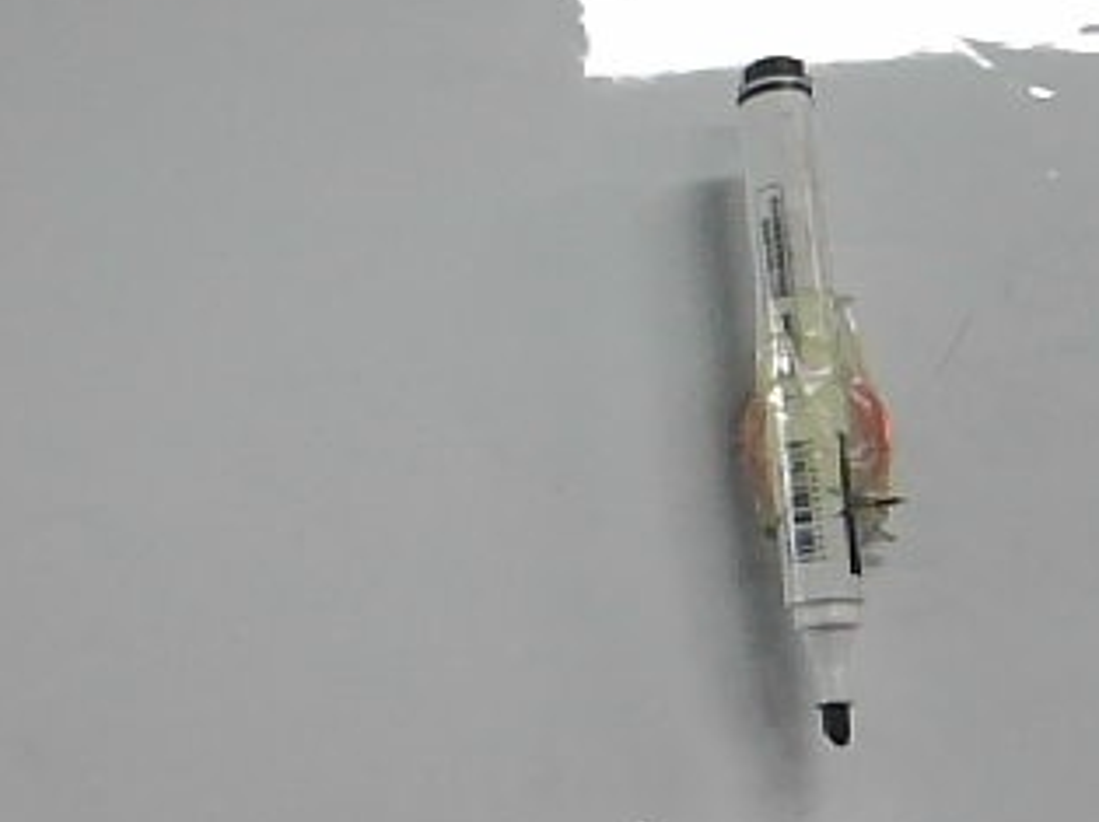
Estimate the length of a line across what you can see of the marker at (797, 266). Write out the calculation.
Actual size ≈ 12.4 cm
Opposite edges: (768, 57), (852, 646)
Size in pixels = √((852 − 768)² + (646 − 57)²) = 595 px
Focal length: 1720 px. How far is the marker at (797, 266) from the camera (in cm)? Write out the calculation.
Depth = focal length × actual size / size in pixels = 1720 × 12.4 / 595 = 35.8 cm
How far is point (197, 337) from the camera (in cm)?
35.4
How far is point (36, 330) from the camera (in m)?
0.354
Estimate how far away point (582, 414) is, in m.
0.351
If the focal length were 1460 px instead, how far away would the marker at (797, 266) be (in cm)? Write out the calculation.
Depth = focal length × actual size / size in pixels = 1460 × 12.4 / 595 = 30.4 cm
